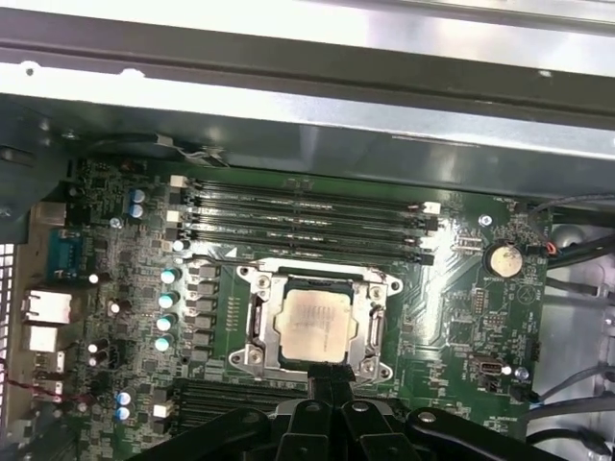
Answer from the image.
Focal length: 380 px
[INFO] estimated depth of the point at (85, 162) (inches): 9.3
[INFO] direct distance the point at (588, 226)–the point at (85, 162) (inches): 13.2
[INFO] distance from camera to the point at (319, 358) (inches): 9.1
